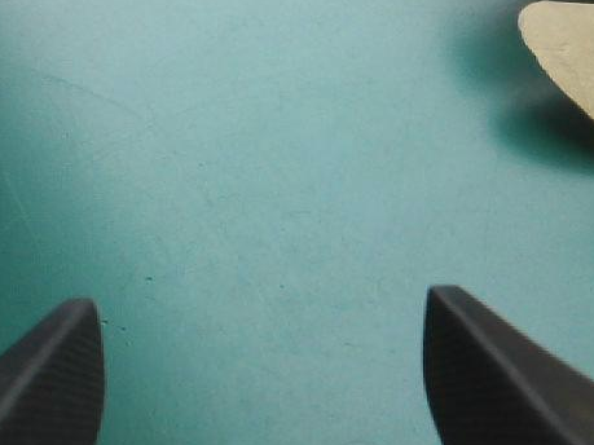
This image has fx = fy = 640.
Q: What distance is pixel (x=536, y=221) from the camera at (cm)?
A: 33.6 cm
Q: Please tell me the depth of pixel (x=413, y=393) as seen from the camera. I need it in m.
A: 0.294 m
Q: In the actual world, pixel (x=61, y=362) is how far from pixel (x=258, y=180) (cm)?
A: 26.6 cm
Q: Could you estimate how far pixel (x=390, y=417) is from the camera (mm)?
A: 289 mm
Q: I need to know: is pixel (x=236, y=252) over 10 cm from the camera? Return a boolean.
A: True
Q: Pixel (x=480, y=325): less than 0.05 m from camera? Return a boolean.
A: False
